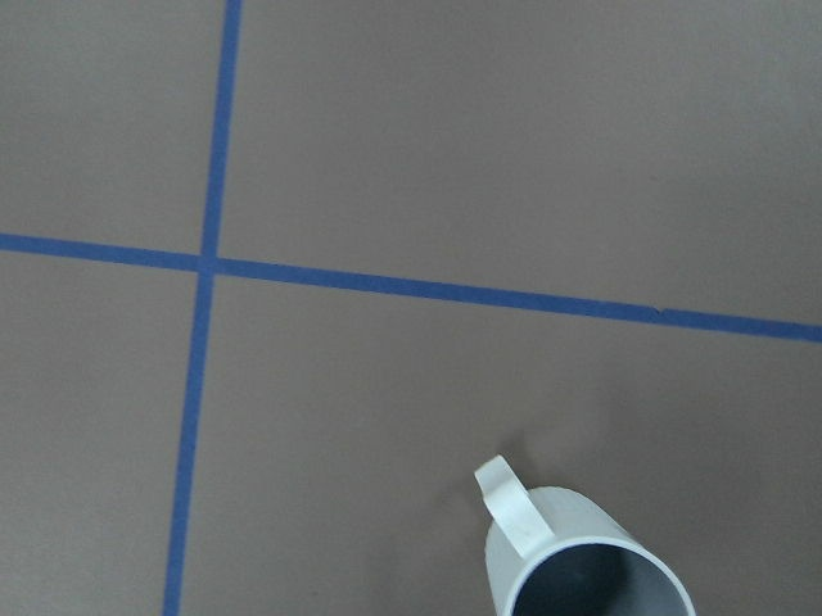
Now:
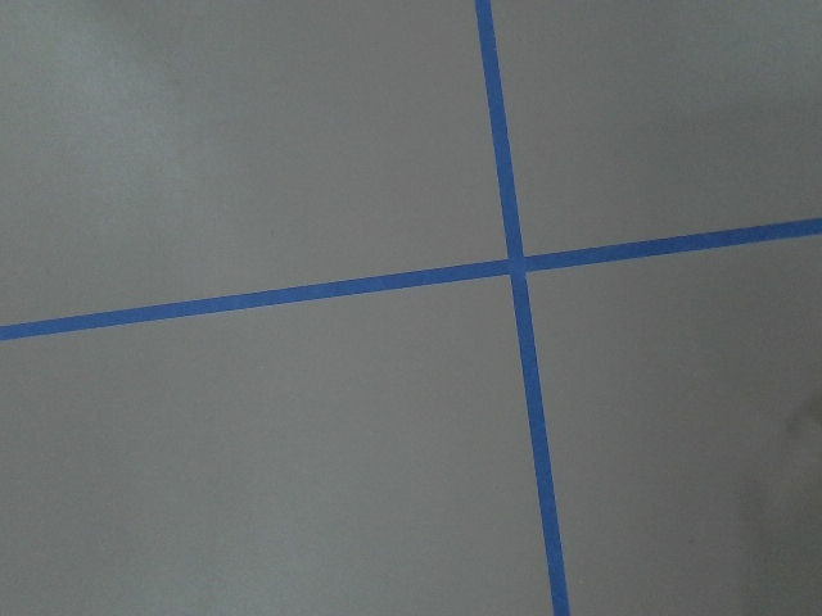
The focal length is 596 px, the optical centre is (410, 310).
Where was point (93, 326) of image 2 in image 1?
out of view
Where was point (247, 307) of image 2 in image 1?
out of view
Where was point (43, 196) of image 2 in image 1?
out of view
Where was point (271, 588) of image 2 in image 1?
out of view
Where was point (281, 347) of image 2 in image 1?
out of view
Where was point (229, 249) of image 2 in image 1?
out of view
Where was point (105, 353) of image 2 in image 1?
out of view
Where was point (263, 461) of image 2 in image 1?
out of view
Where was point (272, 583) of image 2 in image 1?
out of view
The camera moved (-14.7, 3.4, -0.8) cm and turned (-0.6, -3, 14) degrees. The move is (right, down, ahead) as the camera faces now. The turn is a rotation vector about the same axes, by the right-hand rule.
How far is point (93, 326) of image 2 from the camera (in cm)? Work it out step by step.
Same point in image 1: out of view, so can't triangulate
Depth by eye ≈ 41.0 cm
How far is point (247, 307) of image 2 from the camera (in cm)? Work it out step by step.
Same point in image 1: out of view, so can't triangulate
Depth by eye ≈ 39.9 cm
